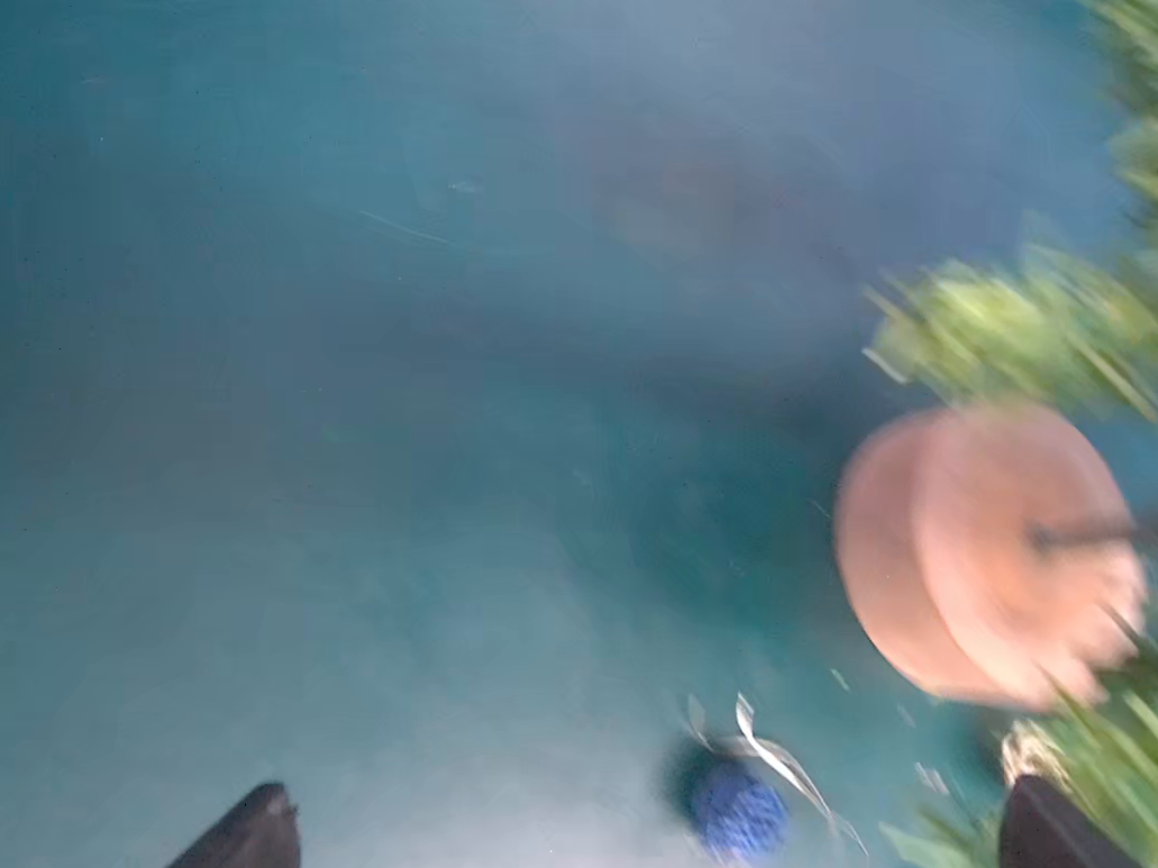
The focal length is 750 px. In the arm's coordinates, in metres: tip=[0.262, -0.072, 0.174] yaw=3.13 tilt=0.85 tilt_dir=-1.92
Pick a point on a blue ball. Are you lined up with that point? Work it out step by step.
Blue ball: at (741, 815)
Where the gripper would land if lowered vertically: (468, 687)
Offset right in the picture ≈ 0.087 m
Offset up in the picture ≈ -0.037 m
Picture right, in the arm's axes = (cos(yaw), sin(yaw)) = (cos(3.13), sin(3.13)) = (-1.000, 0.012)
Picture up, in the arm's axes = (-sin(yaw), cos(yaw)) = (-0.012, -1.000)
Move = offset right × picture right + offset up × picture up = 0.087 × (-1.000, 0.012) + (-0.037) × (-0.012, -1.000) = (-0.087, 0.038) m
Target = tip + move = (0.262, -0.072) + (-0.087, 0.038) = (0.175, -0.034) m
Distance to move = √((-0.087)² + 0.038²) = 0.095 m
Lined up (within 0.02 m)? 0.095 ≥ 0.02, so no
